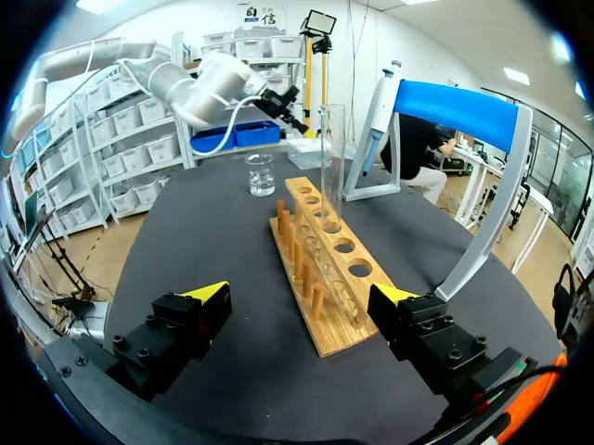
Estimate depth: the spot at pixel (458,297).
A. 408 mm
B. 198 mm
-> B
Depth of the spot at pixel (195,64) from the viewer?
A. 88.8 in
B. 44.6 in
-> B
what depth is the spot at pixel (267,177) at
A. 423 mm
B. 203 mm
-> A
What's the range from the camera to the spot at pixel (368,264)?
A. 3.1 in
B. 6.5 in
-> B
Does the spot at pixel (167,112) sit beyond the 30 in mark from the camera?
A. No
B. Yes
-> B
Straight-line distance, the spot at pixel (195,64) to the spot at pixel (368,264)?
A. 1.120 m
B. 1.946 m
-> B
